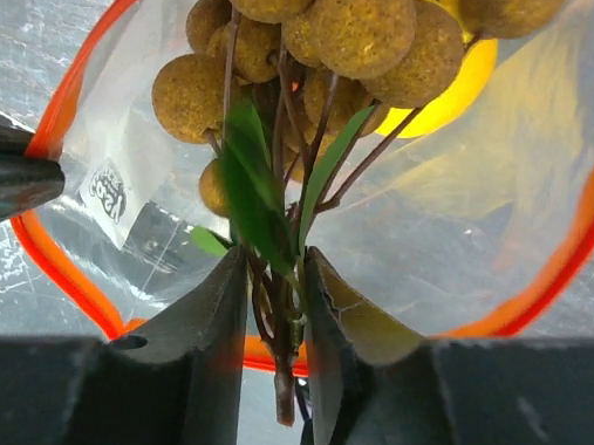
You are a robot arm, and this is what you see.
The picture puts the point at 159,145 at a depth of 0.371 metres.
The distance between the camera and the point at 210,72 comes out to 0.133 metres.
The camera sees the point at 152,233 at a depth of 0.434 metres.
The distance from the camera to the point at 36,303 is 0.524 metres.
